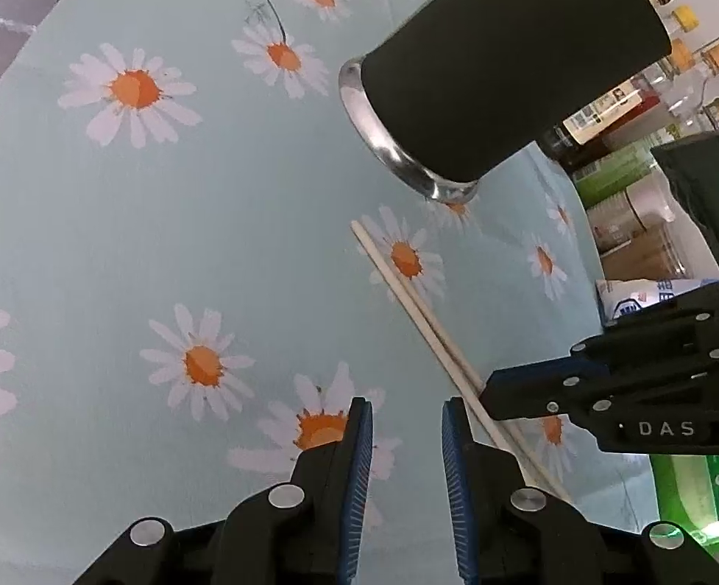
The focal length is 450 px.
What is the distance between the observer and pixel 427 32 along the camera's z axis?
207mm

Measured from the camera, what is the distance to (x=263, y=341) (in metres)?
0.154

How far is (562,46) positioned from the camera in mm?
175

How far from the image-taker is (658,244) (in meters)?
0.351

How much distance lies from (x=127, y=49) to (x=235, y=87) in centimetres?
5.6

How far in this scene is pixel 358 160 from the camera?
0.754 feet

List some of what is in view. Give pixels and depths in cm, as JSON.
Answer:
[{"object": "black utensil holder", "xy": [519, 51], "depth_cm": 18.4}, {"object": "round table", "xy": [62, 220], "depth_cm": 12.3}]

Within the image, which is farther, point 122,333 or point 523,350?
point 523,350

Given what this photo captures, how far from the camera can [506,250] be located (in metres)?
0.291

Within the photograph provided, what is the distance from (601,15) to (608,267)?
0.290 metres

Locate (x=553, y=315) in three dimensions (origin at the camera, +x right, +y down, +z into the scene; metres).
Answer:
(0.135, 0.016, 0.298)

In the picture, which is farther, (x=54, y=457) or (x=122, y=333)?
(x=122, y=333)

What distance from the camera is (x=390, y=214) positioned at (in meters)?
0.227

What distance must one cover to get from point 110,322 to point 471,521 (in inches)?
4.41

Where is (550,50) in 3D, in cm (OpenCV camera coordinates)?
(8.7, -11.5, 17.8)

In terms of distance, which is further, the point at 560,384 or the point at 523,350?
the point at 523,350

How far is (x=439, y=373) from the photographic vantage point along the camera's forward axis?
0.202m

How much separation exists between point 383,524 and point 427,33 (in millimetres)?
228
